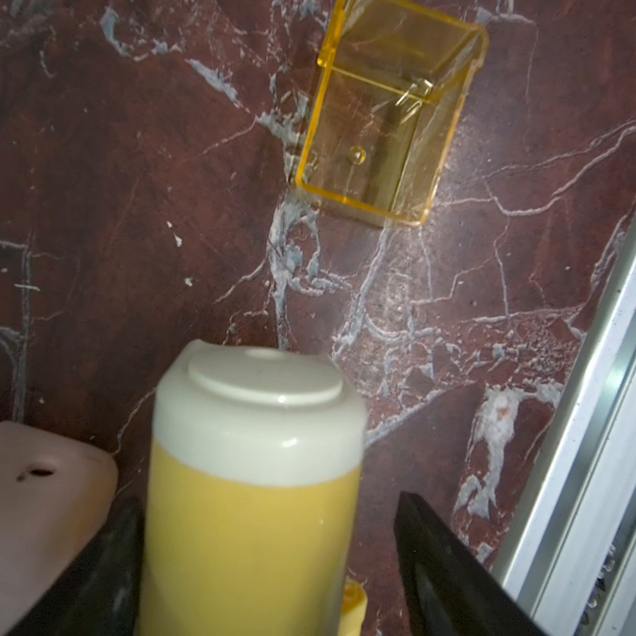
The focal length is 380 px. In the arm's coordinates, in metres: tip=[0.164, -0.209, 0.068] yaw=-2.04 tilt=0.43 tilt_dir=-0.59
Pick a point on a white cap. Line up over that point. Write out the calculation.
White cap: at (259, 412)
Spot straight below the gripper: (272, 508)
Error right in the image ≈ -0.004 m
Error up in the image ≈ 0.032 m
Image right, in the arm's axes = (cos(yaw), sin(yaw)) = (cos(-2.04), sin(-2.04)) = (-0.452, -0.892)
Image up, in the arm's axes = (-sin(yaw), cos(yaw)) = (0.892, -0.452)
Move = error right · image right + error up · image up = -0.004 · (-0.452, -0.892) + 0.032 · (0.892, -0.452) = (0.030, -0.011) m
Goal = tip + move = (0.164, -0.209) + (0.030, -0.011) = (0.194, -0.220) m
Distance to move = √(0.030² + (-0.011)²) = 0.032 m
Lined up to begin with (within 0.02 m)? 0.032 ≥ 0.02, so no
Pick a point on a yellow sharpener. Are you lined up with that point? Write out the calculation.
Yellow sharpener: at (399, 57)
Spot straight below the gripper: (272, 508)
Error right in the image ≈ 0.050 m
Error up in the image ≈ 0.130 m
Image right, in the arm's axes = (cos(yaw), sin(yaw)) = (cos(-2.04), sin(-2.04)) = (-0.452, -0.892)
Image up, in the arm's axes = (-sin(yaw), cos(yaw)) = (0.892, -0.452)
Move = error right · image right + error up · image up = 0.050 · (-0.452, -0.892) + 0.130 · (0.892, -0.452) = (0.093, -0.103) m
Goal = tip + move = (0.164, -0.209) + (0.093, -0.103) = (0.257, -0.312) m
Distance to move = √(0.093² + (-0.103)²) = 0.139 m
Lined up (within 0.02 m)? 0.139 ≥ 0.02, so no
